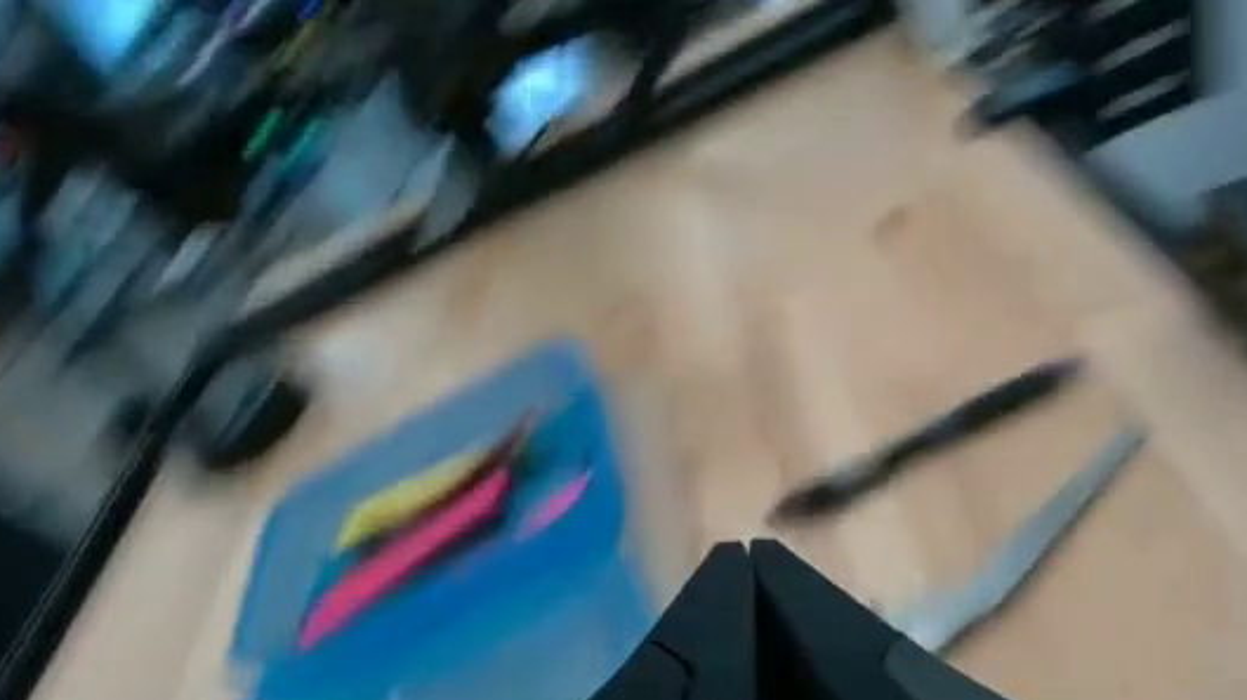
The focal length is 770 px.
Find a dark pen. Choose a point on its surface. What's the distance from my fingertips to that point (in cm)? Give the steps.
Where the fingertips would meet: pixel (739, 568), depth ~ 11.0 cm
Dark pen: pixel (833, 491), depth ~ 31.4 cm
Ahead = object depth - fingertip depth = 31.4 - 11.0 = 20.4 cm
Right of the fingertips ~ 5.7 cm
Down from the fingertips ~ 0.4 cm
Total distance = sqrt(ahead**2 + right**2 + down**2) = sqrt(20.4**2 + 5.7**2 + 0.4**2) = 21.2 cm
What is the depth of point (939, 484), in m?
0.29
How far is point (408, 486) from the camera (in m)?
0.44
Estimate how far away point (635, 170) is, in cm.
60.1
